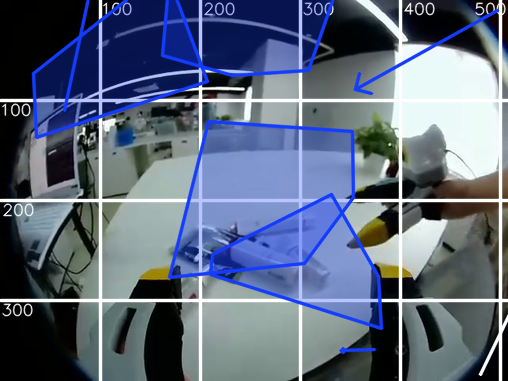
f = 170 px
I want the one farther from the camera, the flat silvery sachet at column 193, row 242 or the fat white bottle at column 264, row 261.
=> the flat silvery sachet
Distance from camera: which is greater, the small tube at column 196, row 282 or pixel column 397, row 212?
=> the small tube at column 196, row 282
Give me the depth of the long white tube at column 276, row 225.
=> 37.9 cm
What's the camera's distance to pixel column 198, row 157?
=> 98.3 cm
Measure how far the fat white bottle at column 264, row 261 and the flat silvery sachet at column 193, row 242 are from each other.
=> 16.8 cm
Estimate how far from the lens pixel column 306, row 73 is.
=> 294.5 cm
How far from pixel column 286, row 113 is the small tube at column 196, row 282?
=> 295.2 cm
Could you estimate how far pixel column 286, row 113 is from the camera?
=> 268.2 cm
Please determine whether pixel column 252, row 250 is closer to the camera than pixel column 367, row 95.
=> yes
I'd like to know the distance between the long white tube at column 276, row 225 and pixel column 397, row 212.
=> 26.9 cm
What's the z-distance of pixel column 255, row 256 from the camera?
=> 26.3 cm
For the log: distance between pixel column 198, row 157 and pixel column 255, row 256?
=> 90.6 cm
